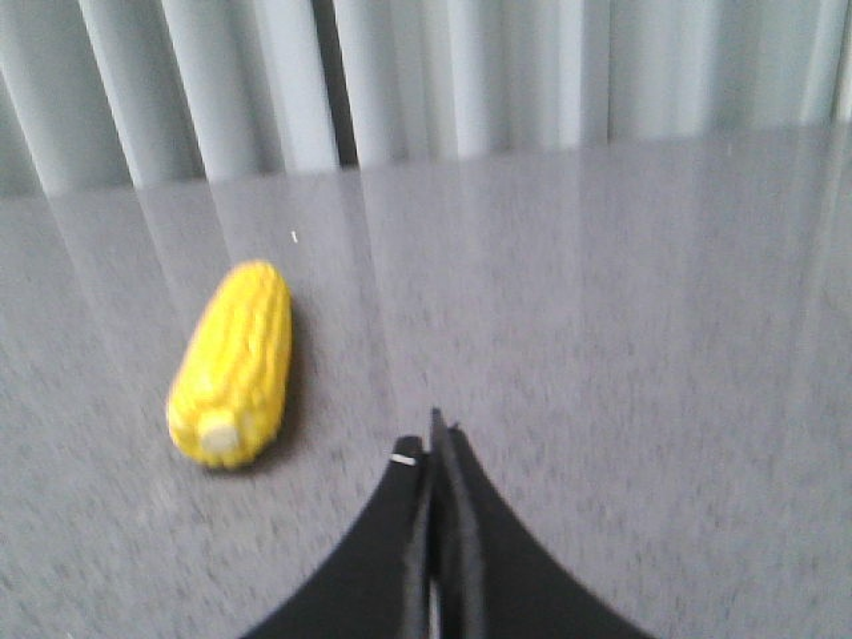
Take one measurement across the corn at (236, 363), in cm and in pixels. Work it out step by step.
Actual span ≈ 5.0 cm
Endpoints: (187, 350), (286, 377)
Span in the image = √((286 - 187)² + (377 - 350)²) = 103 px
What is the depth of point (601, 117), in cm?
73.2
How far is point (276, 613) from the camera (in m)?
0.066
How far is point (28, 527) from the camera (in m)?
0.281
